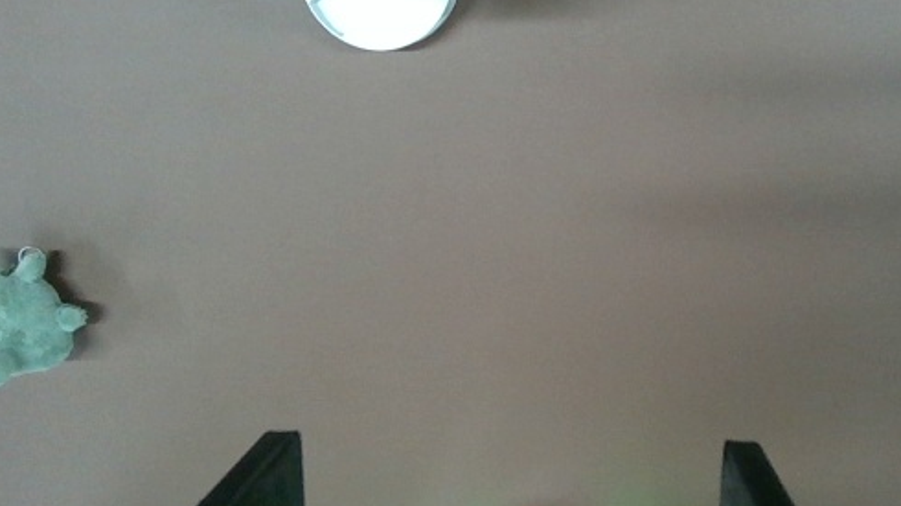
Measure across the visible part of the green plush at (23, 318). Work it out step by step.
True size ≈ 10.1 cm
Edges: (18, 257), (28, 370)
Apparent size = √((28 - 18)² + (370 - 257)²) = 113 px
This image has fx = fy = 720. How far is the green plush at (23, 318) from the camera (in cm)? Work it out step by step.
Distance from the camera = focal length · true size / apparent size = 720 · 10.1 / 113 = 64.4 cm
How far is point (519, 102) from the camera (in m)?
0.59
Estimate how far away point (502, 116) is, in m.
0.60
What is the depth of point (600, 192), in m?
0.62
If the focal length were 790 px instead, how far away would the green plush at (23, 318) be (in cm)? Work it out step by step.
Distance from the camera = focal length · true size / apparent size = 790 · 10.1 / 113 = 70.6 cm
